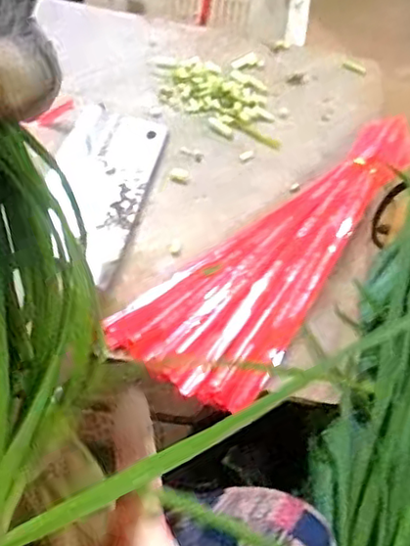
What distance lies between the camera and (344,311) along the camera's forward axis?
0.536m

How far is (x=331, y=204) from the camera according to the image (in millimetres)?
565

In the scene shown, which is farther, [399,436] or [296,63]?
[296,63]

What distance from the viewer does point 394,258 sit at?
21.40 inches

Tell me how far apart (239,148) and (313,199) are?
0.338ft

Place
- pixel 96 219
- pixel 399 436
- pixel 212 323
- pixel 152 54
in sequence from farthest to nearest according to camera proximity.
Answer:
pixel 152 54 → pixel 96 219 → pixel 212 323 → pixel 399 436

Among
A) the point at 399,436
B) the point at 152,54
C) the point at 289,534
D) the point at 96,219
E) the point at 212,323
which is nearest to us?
the point at 289,534

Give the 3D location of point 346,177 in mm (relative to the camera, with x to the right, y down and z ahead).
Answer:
(128, -85, 591)

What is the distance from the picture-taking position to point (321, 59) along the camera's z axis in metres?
0.729

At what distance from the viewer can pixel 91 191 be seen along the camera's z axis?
56.9cm

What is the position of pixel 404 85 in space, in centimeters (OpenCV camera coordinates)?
(40.6, -37.8, 134.7)

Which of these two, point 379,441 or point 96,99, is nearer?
point 379,441

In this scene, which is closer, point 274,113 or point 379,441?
point 379,441

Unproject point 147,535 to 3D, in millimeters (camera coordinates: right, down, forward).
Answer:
(-24, 110, 258)

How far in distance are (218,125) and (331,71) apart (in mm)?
158

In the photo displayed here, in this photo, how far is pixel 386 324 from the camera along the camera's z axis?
0.509 m

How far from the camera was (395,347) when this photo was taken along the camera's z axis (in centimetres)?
48.5

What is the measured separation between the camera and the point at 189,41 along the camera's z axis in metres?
0.720

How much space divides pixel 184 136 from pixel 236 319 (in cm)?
22.1

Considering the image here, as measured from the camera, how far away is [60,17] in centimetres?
71.9

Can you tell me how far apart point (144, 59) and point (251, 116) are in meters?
0.138

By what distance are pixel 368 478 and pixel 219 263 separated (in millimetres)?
207

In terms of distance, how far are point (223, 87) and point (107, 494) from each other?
20.77 inches
